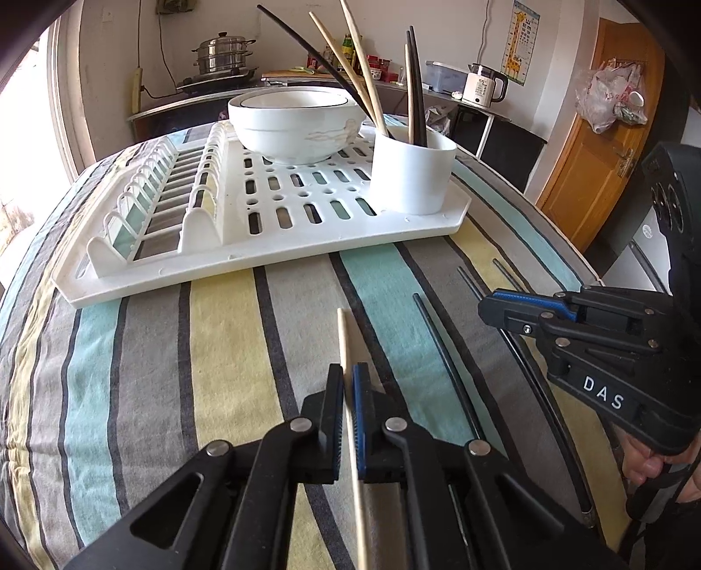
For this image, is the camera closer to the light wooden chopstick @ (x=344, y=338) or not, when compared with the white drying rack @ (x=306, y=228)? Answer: yep
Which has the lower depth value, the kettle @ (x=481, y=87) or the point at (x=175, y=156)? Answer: the point at (x=175, y=156)
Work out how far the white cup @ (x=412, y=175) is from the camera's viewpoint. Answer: 7.2 inches
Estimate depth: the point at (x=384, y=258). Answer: 7.4 inches
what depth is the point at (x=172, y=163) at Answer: 10.3 inches
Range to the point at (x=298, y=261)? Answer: 7.0 inches
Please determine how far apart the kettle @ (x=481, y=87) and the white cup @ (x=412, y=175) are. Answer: 50.3 inches
